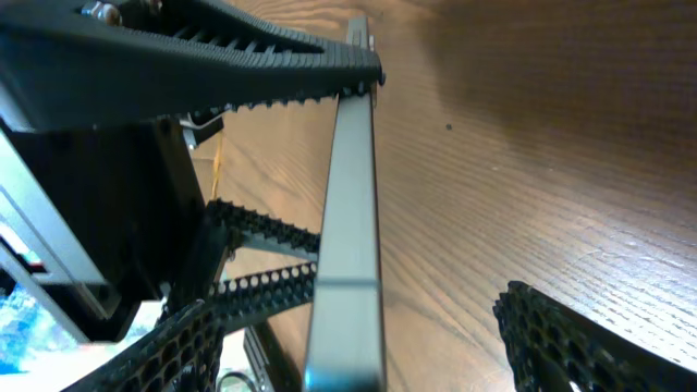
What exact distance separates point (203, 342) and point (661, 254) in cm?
15.7

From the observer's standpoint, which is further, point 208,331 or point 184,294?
point 184,294

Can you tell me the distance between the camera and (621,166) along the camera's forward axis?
5.50 inches

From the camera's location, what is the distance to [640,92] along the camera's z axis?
135mm

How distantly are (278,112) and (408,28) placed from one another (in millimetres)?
255

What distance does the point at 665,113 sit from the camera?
0.128 metres

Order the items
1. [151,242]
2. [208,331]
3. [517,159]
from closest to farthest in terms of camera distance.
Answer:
[208,331] → [151,242] → [517,159]

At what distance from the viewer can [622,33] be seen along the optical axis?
14.0cm

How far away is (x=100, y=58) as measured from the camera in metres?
0.060

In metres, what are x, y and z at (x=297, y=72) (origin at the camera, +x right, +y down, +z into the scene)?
(-0.010, -0.027, 0.077)

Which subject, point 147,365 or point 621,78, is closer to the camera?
point 147,365

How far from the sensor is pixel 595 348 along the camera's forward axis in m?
0.062

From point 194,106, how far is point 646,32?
0.540 feet

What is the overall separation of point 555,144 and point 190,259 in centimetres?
17.0

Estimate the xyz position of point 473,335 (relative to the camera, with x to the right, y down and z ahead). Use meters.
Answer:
(0.072, 0.080, 0.198)

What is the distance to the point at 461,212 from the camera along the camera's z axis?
0.208m

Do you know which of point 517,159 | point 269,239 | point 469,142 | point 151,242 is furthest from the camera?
point 469,142

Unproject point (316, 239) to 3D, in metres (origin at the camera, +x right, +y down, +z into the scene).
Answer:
(-0.012, 0.019, 0.151)

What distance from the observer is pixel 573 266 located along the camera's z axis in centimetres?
15.4

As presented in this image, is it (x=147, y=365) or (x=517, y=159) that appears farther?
(x=517, y=159)

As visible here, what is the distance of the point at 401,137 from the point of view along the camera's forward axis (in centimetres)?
25.5

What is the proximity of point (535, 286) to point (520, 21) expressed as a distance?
13.3 cm

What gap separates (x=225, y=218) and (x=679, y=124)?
180 millimetres
